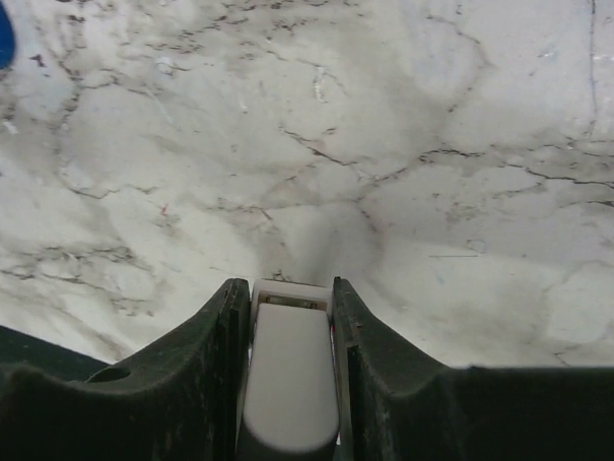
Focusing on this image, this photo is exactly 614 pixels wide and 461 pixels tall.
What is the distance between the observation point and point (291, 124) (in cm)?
15.6

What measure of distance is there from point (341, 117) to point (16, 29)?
13.6 cm

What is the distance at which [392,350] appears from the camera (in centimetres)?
8.3

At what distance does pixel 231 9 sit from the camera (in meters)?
0.140

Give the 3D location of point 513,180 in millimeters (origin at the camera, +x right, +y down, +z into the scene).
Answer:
(66, -16, 141)

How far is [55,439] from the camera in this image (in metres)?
0.038

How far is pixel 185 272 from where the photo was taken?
0.732 ft

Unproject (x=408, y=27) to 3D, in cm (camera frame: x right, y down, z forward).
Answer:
(2.9, -5.8, 12.6)

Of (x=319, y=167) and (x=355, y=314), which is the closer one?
(x=355, y=314)

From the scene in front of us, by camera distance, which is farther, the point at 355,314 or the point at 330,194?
the point at 330,194

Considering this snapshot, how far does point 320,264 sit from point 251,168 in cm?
5.0

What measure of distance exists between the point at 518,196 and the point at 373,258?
2.31 inches

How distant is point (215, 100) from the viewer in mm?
161

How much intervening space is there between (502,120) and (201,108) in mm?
105

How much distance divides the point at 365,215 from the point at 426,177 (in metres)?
0.028

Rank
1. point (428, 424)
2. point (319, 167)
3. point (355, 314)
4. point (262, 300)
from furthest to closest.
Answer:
1. point (319, 167)
2. point (262, 300)
3. point (355, 314)
4. point (428, 424)

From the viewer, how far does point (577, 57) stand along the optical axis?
116mm

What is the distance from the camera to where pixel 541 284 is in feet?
0.520

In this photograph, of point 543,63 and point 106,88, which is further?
point 106,88

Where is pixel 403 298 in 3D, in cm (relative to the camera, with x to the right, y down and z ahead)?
(4.0, 2.8, 18.4)

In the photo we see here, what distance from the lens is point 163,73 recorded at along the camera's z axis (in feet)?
0.531

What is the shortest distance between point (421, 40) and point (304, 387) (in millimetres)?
100

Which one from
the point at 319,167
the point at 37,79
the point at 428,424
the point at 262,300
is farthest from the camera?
the point at 37,79
